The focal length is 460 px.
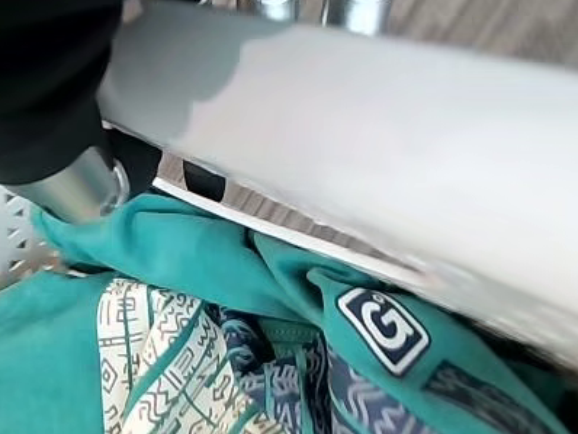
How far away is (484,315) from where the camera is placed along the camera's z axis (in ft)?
0.401

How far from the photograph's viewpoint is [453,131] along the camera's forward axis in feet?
0.243

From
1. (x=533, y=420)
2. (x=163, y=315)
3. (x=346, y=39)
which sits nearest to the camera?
(x=346, y=39)

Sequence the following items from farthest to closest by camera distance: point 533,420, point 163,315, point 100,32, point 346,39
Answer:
point 163,315, point 533,420, point 346,39, point 100,32

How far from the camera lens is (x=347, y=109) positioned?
7.9cm

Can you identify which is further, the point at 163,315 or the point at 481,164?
the point at 163,315

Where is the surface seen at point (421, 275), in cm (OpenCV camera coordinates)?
(3.2, 1.4, 11.9)

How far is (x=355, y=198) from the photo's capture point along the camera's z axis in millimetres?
79

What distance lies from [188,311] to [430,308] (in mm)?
98

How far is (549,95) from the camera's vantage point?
73 millimetres

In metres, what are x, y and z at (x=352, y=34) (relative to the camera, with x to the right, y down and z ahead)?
(0.011, -0.032, 0.083)

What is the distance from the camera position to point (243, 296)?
0.180 m

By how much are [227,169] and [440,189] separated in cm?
3.8

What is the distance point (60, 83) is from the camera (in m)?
0.062

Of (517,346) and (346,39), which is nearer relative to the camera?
(346,39)

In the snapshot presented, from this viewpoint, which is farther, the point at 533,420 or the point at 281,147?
the point at 533,420

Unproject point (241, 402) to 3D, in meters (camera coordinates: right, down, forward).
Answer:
(-0.019, 0.071, 0.179)

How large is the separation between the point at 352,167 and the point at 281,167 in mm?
13

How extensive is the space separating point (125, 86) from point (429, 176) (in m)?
0.062

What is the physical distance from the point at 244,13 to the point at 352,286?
0.320ft

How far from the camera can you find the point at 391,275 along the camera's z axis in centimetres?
14.3

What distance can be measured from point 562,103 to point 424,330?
0.095m

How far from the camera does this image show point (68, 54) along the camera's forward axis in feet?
0.191
